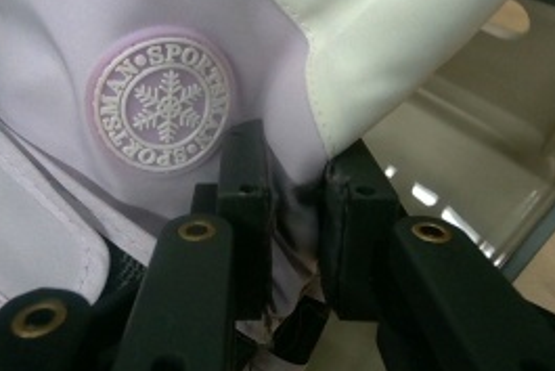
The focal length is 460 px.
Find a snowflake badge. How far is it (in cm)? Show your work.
Position in the image: (160, 91)
Endpoints: (91, 103), (229, 103)
Size in the image = 229 - 91 = 138 px
Actual size ≈ 2.6 cm
Distance = focal length × actual size / size in the image = 460 × 2.6 / 138 = 8.7 cm
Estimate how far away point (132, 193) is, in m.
0.089
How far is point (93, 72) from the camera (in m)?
0.081
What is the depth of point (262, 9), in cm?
8.5
